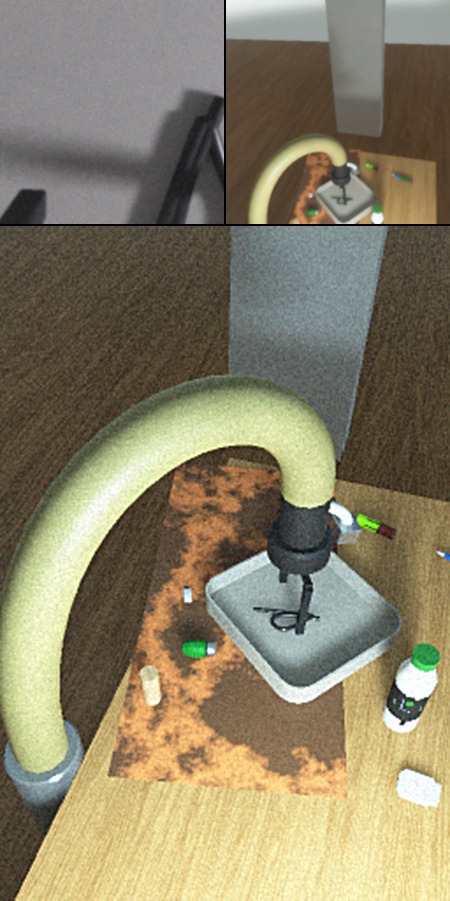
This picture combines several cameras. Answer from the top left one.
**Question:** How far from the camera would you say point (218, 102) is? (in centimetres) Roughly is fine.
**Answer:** Approx. 13 cm.

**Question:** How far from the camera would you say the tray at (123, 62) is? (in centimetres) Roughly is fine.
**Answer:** Approx. 13 cm.

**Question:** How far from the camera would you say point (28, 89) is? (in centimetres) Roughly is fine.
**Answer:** Approx. 14 cm.

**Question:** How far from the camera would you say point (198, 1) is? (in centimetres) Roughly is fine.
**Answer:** Approx. 12 cm.

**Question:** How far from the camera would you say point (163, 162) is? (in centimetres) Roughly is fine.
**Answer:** Approx. 14 cm.

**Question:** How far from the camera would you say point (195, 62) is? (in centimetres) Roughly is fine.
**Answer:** Approx. 13 cm.

